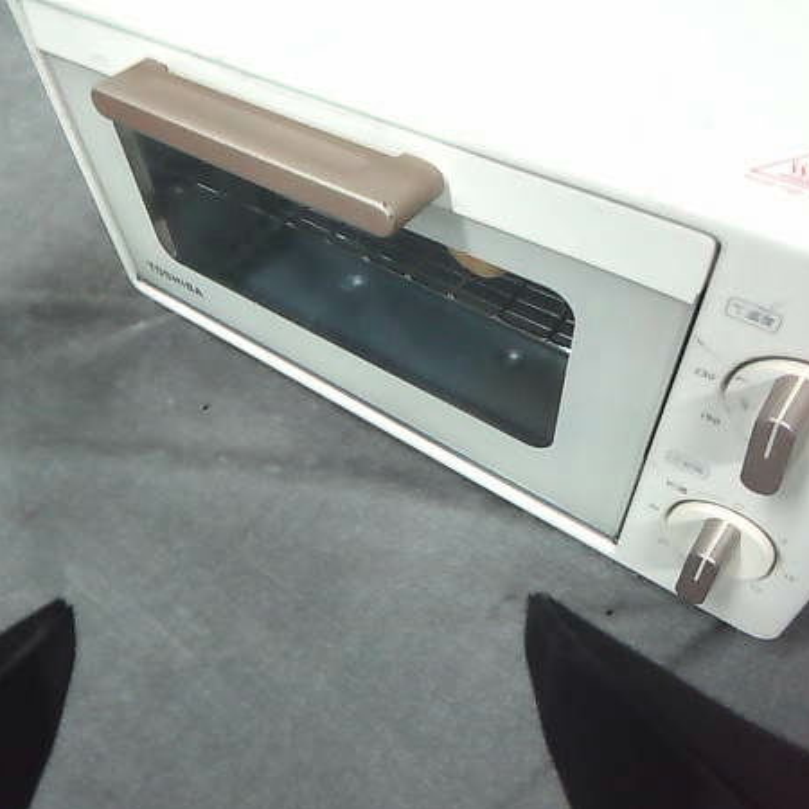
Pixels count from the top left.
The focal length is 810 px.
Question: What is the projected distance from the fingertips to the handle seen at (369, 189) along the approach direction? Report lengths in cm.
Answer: Something like 14.9 cm.

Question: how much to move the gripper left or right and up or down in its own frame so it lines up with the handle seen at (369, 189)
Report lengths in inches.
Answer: Move 0.8 in right and 2.0 in up.

